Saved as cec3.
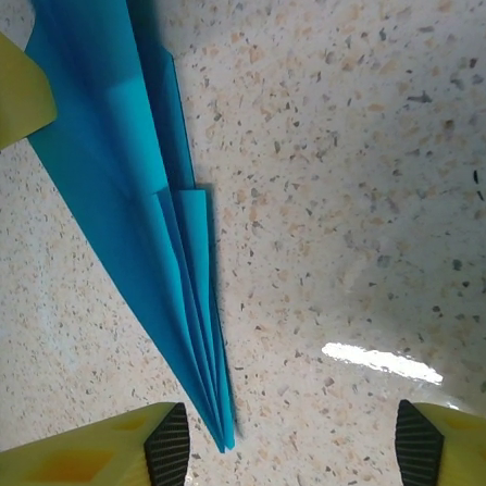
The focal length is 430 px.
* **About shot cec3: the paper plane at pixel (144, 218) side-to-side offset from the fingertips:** 2.1in to the left
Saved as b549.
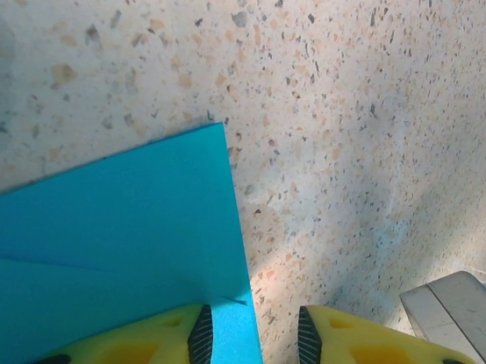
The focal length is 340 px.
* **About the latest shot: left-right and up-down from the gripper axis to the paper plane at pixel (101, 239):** 1.2in to the left, 1.3in up
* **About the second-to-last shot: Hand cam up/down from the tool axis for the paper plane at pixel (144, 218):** up
